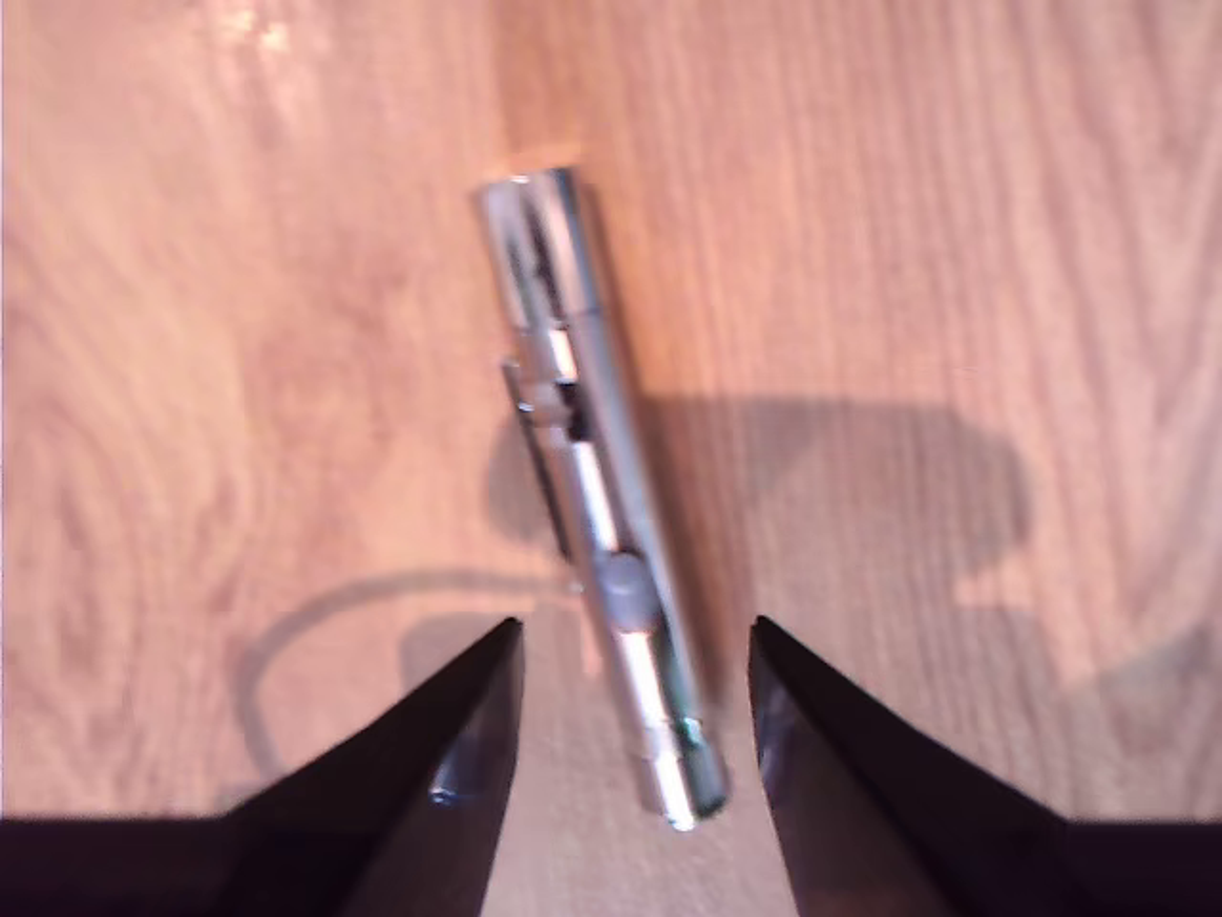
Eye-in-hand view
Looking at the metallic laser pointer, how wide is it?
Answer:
1.7 centimetres
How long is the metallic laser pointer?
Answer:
10.7 centimetres
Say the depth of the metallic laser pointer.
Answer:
12.9 centimetres
